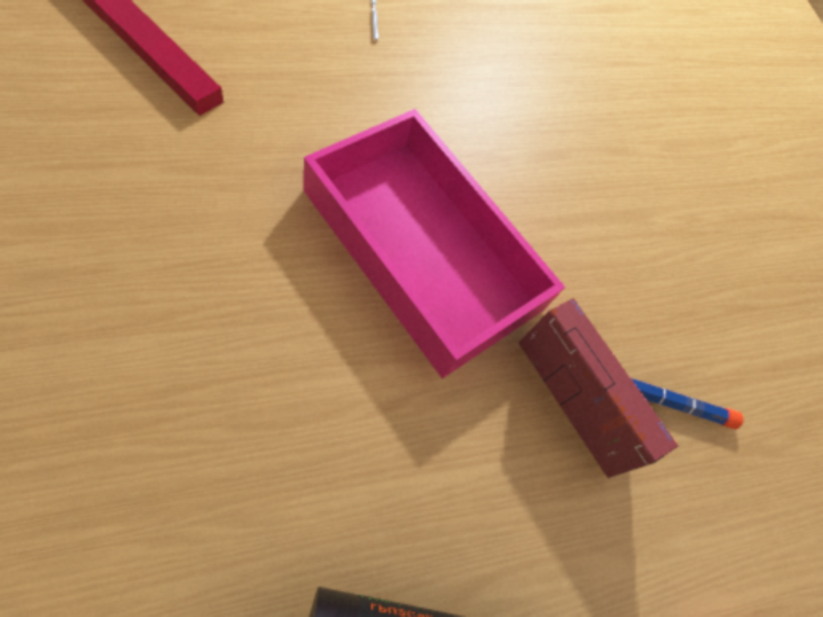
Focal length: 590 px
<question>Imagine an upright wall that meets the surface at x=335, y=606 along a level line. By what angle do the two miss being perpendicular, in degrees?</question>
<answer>Approx. 59 degrees</answer>
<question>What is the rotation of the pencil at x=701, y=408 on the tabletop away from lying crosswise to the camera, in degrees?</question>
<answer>Approx. 15 degrees</answer>
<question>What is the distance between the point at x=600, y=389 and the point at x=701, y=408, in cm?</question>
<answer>Approx. 8.1 centimeters</answer>
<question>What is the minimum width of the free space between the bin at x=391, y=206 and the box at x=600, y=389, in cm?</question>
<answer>Approx. 0.7 centimeters</answer>
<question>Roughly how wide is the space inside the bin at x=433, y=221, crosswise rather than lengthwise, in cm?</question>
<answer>Approx. 6.5 centimeters</answer>
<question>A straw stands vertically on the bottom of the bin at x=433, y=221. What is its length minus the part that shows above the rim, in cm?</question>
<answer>Approx. 2.5 centimeters</answer>
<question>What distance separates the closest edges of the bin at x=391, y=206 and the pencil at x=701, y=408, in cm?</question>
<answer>Approx. 3.8 centimeters</answer>
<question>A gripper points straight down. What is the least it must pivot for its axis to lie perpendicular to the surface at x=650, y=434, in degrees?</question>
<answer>Approx. 1 degree</answer>
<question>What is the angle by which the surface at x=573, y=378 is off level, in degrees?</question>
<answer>Approx. 90 degrees</answer>
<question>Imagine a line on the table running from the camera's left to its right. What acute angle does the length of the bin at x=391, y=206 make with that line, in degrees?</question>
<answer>Approx. 54 degrees</answer>
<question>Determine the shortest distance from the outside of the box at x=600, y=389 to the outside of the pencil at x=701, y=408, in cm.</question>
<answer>Approx. 0.5 centimeters</answer>
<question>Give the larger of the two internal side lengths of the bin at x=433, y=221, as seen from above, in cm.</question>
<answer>Approx. 12.4 centimeters</answer>
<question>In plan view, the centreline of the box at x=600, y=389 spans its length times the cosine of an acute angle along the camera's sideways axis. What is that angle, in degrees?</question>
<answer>Approx. 59 degrees</answer>
